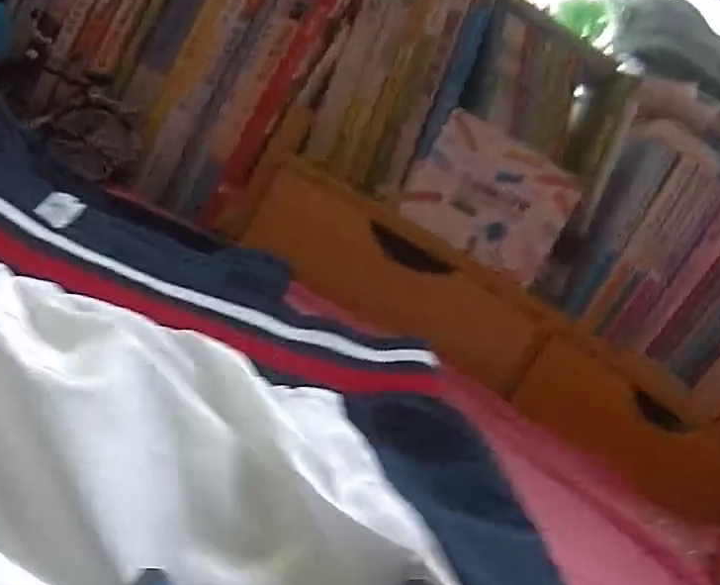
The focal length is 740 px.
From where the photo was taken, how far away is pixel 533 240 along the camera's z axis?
0.546 metres

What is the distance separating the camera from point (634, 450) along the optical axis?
1.814 ft

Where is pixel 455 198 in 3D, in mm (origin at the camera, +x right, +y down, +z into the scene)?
(71, -71, 547)

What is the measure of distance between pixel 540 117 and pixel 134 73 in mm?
332

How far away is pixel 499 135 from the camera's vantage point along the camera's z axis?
0.540m

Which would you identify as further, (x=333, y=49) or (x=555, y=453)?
(x=333, y=49)

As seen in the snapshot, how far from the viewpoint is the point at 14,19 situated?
0.514 m

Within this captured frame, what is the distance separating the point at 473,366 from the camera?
1.807 feet

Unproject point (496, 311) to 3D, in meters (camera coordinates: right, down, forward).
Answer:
(0.102, 0.012, 0.549)

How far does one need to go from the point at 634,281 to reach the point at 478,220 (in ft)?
0.452

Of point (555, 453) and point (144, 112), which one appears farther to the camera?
point (144, 112)

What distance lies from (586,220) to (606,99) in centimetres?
11.1

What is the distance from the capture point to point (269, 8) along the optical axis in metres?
0.554

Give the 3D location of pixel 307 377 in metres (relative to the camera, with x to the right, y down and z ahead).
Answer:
(-0.018, 0.029, 0.249)

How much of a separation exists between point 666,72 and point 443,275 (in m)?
0.282

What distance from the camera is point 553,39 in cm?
59.0

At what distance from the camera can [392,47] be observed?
58.8 centimetres

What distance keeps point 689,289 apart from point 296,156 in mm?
335

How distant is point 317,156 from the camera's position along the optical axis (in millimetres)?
602
